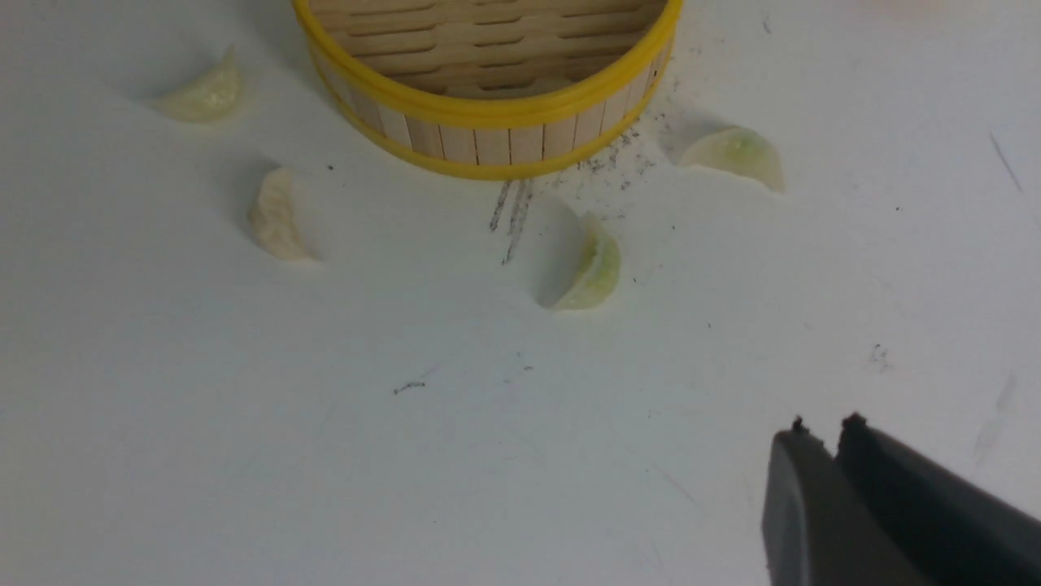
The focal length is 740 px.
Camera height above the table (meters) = 0.382
